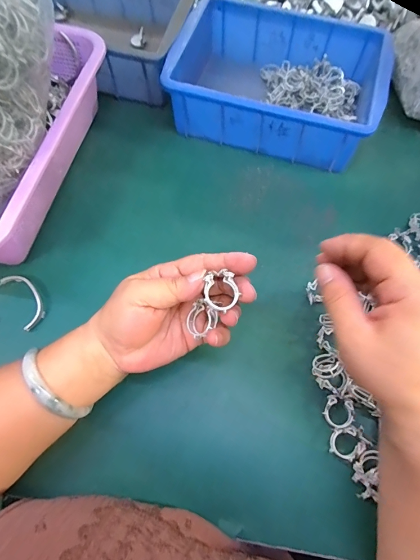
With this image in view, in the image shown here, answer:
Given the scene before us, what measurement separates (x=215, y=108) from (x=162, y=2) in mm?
236

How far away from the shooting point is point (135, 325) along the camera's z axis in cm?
22.7

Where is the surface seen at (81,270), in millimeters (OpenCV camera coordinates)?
(-138, -9, 352)

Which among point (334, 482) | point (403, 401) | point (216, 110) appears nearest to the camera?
point (403, 401)

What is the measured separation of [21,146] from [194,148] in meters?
0.207

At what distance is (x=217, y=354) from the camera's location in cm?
31.7

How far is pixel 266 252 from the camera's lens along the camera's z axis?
0.361 m

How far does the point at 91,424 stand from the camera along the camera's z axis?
28.9 cm

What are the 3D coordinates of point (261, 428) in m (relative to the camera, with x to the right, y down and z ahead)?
(0.047, 0.136, 0.287)

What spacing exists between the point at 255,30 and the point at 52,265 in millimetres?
399

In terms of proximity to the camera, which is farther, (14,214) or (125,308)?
(14,214)

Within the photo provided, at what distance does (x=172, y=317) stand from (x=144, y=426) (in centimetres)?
11.4

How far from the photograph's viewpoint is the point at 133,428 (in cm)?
29.2

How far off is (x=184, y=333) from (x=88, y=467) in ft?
0.476

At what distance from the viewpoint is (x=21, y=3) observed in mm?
255

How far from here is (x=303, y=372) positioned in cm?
30.1

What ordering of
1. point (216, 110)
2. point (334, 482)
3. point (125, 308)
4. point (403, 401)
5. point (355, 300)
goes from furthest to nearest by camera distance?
point (216, 110) > point (334, 482) > point (125, 308) > point (355, 300) > point (403, 401)

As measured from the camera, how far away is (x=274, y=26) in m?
0.427

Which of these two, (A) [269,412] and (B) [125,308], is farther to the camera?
(A) [269,412]

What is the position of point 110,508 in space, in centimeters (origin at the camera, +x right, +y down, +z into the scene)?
(-6.6, 15.1, 20.7)

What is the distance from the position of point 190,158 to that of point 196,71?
138mm

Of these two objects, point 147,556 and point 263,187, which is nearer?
point 147,556

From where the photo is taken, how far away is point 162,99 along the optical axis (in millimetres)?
446
